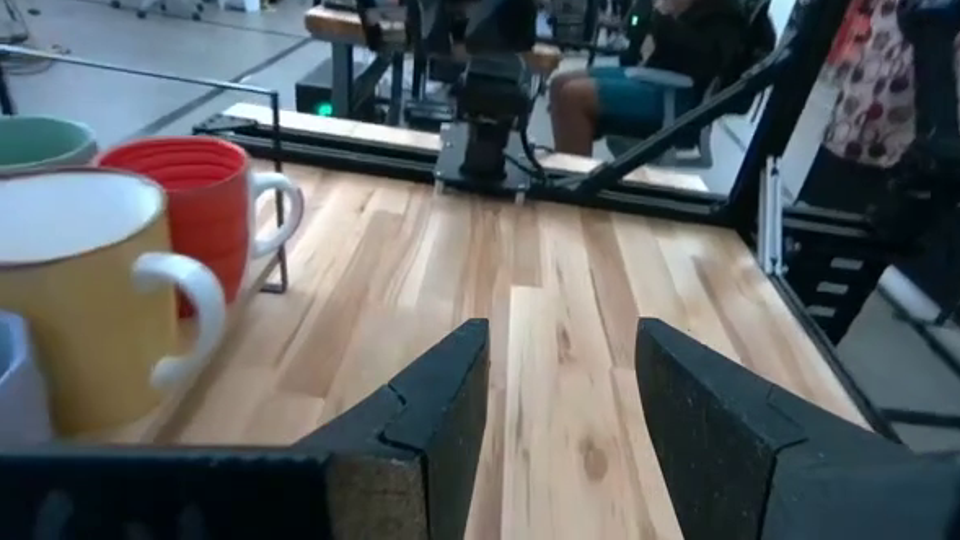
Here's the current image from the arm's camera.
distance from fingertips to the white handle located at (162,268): 9 in
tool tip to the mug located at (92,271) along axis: 5 in
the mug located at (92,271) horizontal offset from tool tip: 8 in to the left
